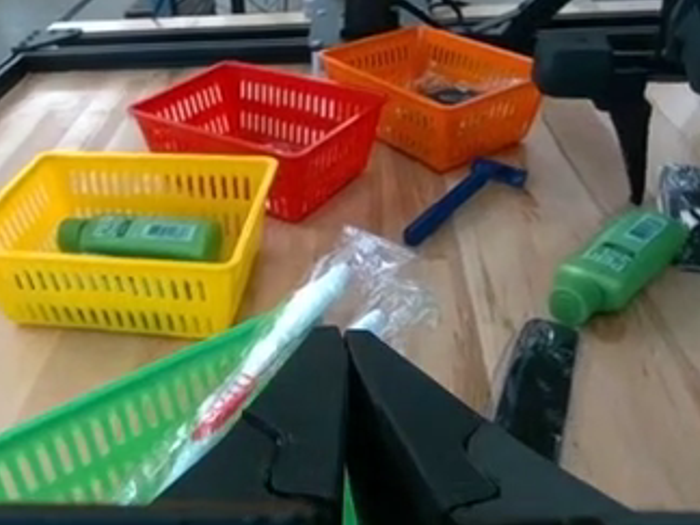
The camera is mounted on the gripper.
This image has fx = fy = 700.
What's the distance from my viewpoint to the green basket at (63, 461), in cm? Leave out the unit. 26.3
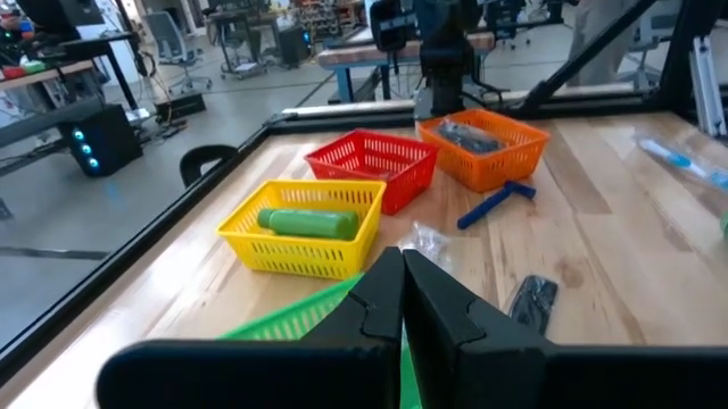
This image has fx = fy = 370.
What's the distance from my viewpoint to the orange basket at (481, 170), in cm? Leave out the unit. 44.6
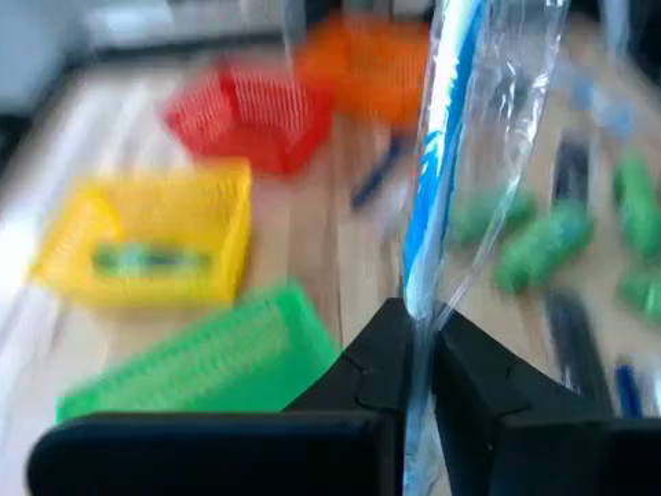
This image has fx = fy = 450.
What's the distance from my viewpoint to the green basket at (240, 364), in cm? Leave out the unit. 29.5
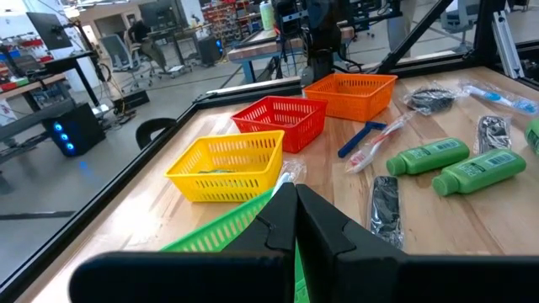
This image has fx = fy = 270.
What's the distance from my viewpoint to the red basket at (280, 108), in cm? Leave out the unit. 55.7
